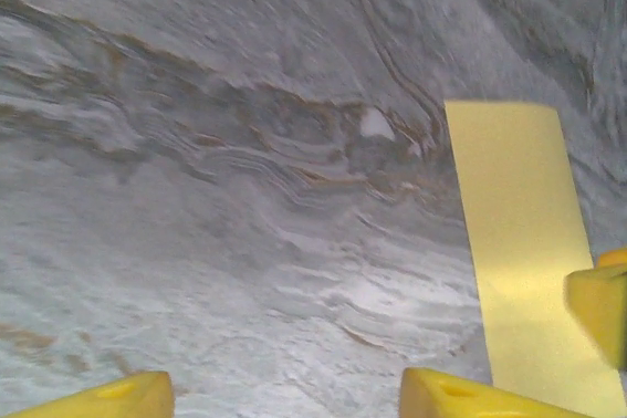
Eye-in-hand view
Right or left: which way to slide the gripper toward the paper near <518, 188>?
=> Right.
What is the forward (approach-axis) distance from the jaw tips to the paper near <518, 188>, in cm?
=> Around 18.5 cm to go.
